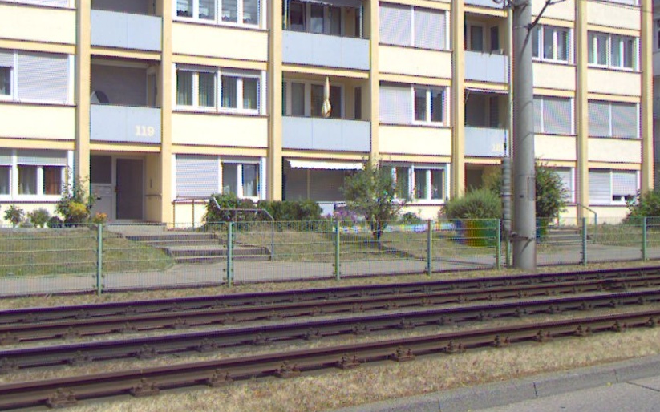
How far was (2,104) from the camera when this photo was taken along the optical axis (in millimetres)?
20336

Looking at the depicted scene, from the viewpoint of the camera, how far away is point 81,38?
70.0 feet

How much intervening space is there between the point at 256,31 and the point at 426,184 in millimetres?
8337

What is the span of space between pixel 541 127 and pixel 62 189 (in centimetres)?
1926

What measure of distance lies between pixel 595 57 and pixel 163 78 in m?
19.0

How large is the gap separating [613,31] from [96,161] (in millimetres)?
22311

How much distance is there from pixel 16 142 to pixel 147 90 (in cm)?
456

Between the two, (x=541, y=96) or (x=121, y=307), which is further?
(x=541, y=96)

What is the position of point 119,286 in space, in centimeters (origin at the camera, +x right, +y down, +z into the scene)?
(-354, 131, 1291)

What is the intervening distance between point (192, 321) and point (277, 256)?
823 centimetres

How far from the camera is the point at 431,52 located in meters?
28.8

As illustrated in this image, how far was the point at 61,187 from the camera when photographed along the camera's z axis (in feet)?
70.4

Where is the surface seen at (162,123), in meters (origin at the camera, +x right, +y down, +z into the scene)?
(-4.95, -2.34, 22.72)

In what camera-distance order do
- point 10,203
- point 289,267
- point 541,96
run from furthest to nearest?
point 541,96
point 10,203
point 289,267

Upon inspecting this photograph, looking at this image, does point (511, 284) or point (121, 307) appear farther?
point (511, 284)

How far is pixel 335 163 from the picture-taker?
27660 millimetres

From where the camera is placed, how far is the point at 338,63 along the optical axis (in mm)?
26317

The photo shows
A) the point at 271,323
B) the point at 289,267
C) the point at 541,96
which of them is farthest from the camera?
the point at 541,96

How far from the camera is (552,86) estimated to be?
32175mm

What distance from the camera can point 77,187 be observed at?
1962 cm

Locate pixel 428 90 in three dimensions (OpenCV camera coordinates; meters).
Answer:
(3.46, -4.02, 29.54)

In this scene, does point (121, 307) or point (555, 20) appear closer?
point (121, 307)

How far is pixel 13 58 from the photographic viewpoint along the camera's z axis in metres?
20.6
